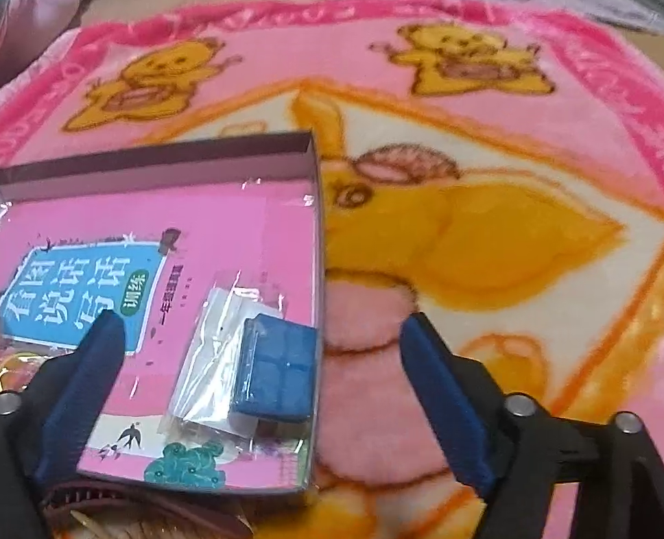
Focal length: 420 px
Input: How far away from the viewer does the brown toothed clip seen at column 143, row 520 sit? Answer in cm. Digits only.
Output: 14.2
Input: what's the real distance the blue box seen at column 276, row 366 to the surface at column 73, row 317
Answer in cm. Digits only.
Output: 14.3
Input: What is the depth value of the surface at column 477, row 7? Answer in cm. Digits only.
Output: 51.0
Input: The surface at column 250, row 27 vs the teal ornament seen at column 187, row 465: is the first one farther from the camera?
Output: Yes
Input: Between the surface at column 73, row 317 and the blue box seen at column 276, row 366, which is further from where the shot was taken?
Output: surface at column 73, row 317
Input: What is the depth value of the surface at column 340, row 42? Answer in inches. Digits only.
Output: 18.0
